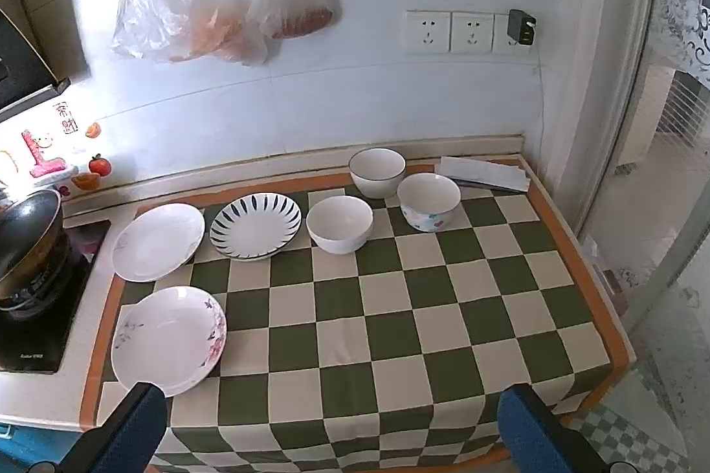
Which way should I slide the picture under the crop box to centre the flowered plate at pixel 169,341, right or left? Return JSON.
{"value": "right"}
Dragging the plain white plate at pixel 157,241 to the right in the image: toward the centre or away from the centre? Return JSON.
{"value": "toward the centre"}
